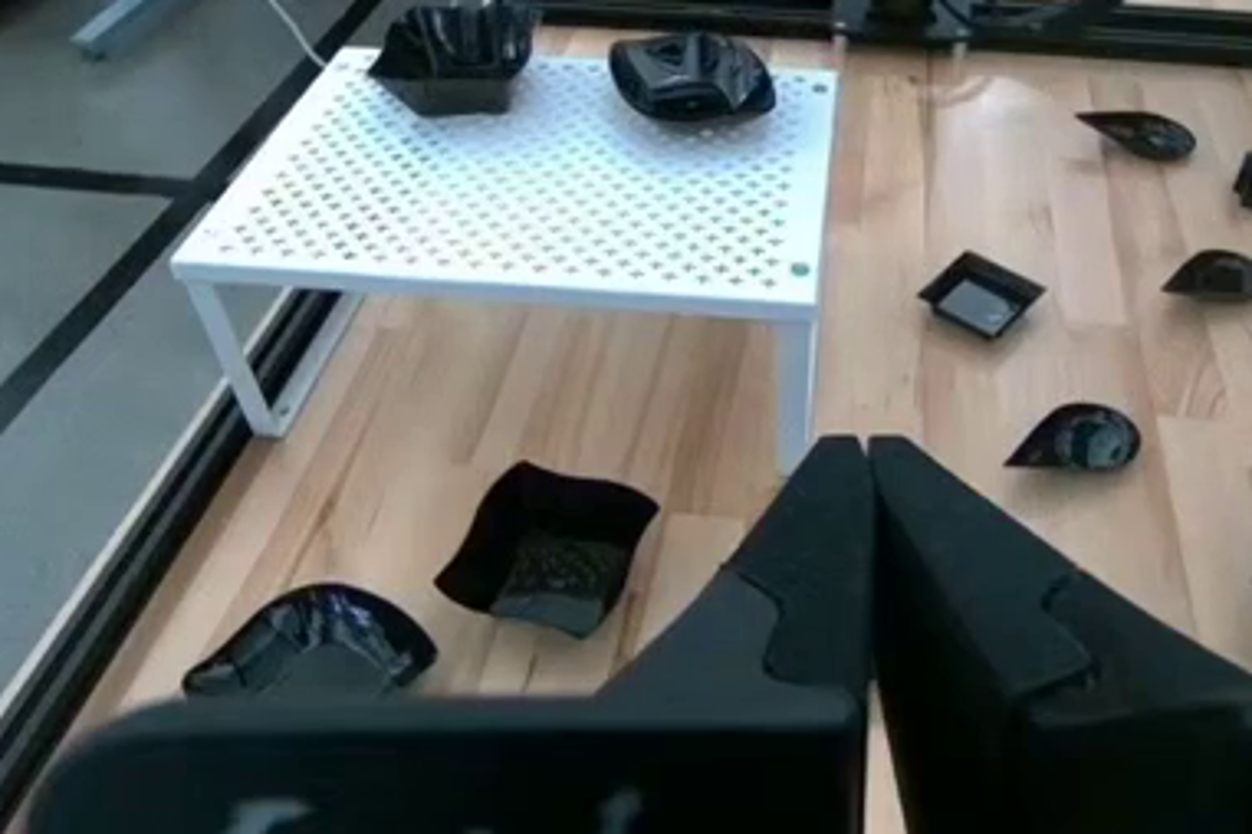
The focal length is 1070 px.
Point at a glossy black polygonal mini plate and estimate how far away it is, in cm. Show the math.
Position in the image: (330, 645)
Endpoints: (228, 641), (432, 641)
Size in the image = 432 - 228 = 204 px
True size ≈ 9.2 cm
Depth = focal length * true size / size in the image = 1070 * 9.2 / 204 = 48.3 cm
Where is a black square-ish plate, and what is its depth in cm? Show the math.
Position in the image: (980, 297)
Endpoints: (940, 275), (1019, 315)
Size in the image = sqrt((1019 - 940)^2 + (315 - 275)^2) = 89 px
True size ≈ 5.9 cm
Depth = focal length * true size / size in the image = 1070 * 5.9 / 89 = 70.9 cm
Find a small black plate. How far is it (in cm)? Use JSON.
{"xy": [1082, 441], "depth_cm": 60.3}
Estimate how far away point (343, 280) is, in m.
0.521
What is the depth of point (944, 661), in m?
0.074
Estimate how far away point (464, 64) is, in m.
0.605
